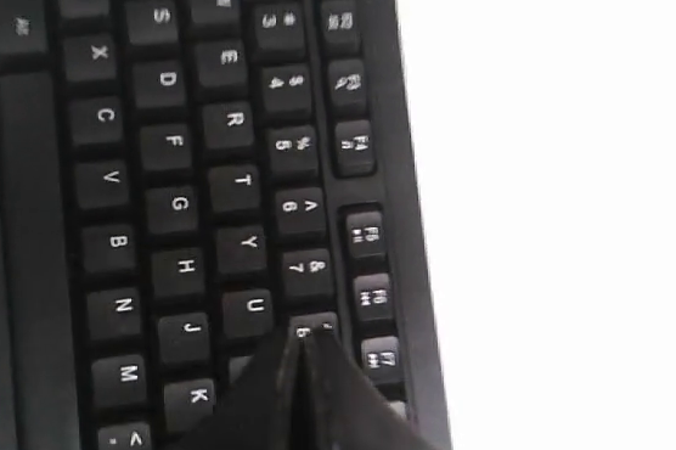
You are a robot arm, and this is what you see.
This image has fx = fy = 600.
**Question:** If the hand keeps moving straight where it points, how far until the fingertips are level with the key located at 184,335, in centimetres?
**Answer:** 4.9

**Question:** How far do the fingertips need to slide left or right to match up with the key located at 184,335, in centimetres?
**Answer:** left 3.2

